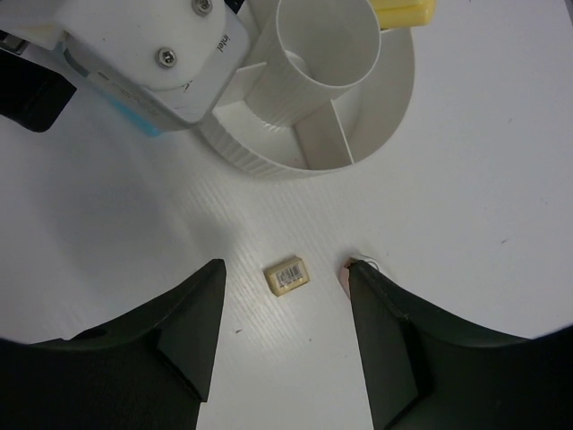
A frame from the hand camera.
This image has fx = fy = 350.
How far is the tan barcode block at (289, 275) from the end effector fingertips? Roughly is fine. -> 15 cm
